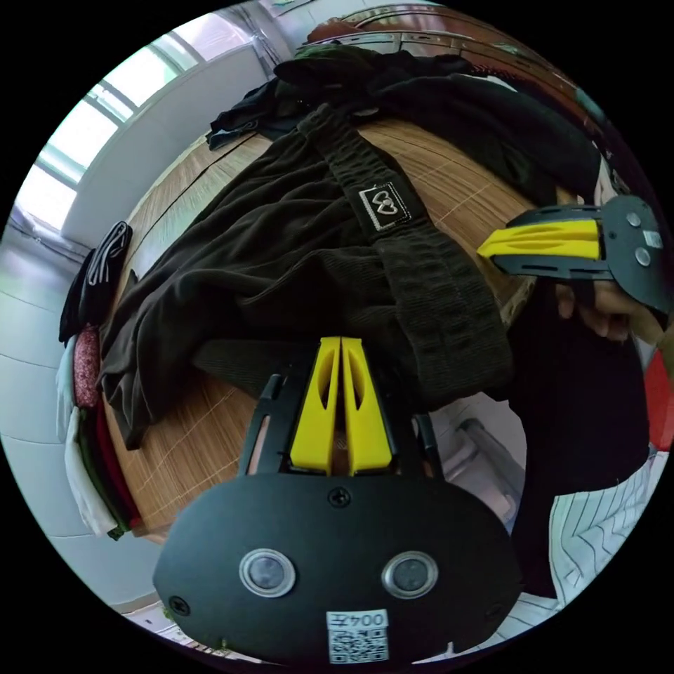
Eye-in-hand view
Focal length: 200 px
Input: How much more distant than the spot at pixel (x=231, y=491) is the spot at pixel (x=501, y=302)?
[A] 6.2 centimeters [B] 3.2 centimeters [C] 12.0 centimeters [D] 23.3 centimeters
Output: [C]
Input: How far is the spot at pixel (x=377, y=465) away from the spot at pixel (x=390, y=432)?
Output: 1.4 centimeters
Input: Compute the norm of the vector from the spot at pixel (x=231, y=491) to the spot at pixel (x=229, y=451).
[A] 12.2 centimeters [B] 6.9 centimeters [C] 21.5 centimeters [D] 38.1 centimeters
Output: [C]
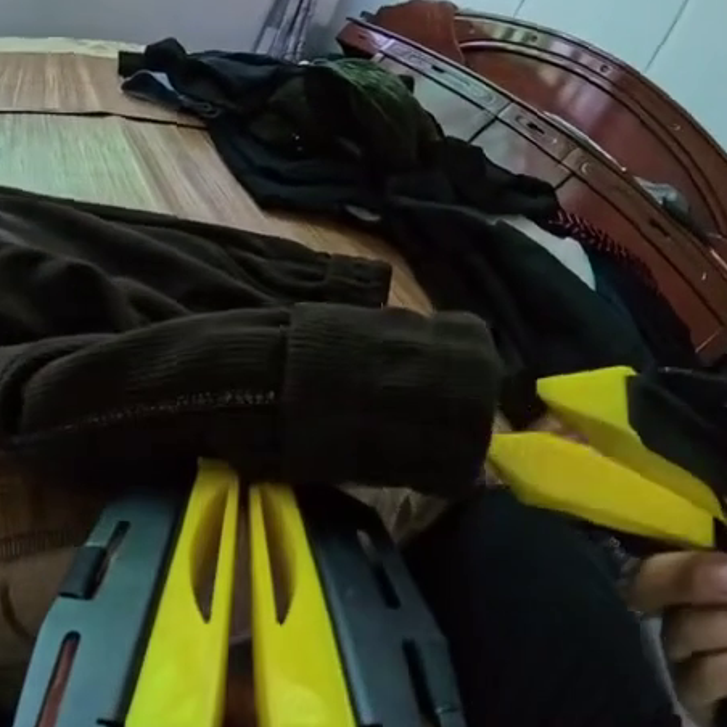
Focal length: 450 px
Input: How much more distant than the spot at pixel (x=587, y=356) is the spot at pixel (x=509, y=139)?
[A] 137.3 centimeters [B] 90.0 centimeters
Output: [B]
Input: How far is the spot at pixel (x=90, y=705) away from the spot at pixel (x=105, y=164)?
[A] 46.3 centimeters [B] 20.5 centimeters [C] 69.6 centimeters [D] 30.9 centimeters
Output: [C]
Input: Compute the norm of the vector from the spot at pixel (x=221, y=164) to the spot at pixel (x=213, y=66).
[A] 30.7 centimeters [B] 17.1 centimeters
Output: [A]
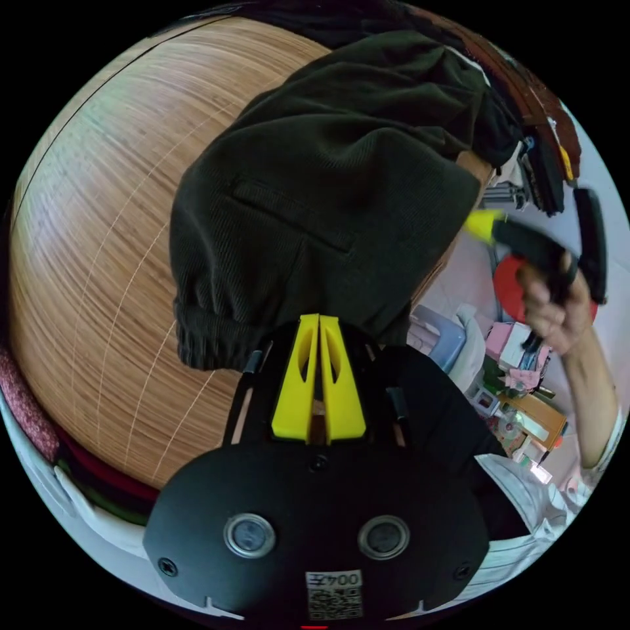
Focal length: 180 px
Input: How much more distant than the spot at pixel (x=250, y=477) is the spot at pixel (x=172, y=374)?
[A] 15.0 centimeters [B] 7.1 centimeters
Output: [A]
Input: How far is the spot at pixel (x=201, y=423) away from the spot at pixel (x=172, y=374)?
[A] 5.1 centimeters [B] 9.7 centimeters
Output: [B]
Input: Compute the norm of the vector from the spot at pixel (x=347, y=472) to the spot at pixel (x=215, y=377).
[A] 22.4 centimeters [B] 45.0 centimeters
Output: [A]
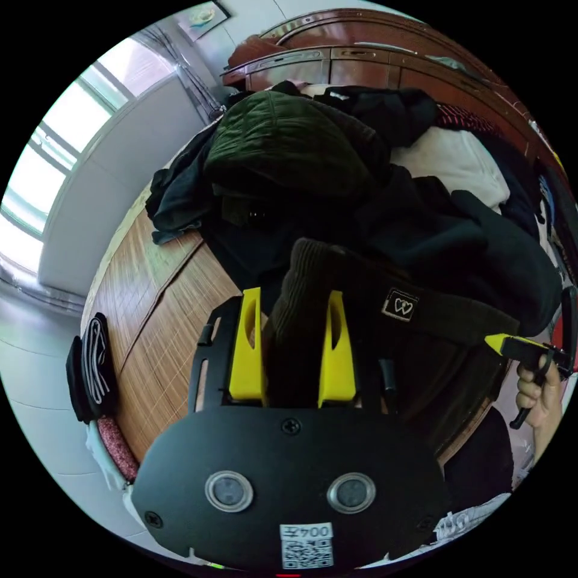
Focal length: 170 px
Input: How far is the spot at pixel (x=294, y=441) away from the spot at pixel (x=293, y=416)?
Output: 0.9 centimeters
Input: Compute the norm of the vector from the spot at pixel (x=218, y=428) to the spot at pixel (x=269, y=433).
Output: 1.7 centimeters
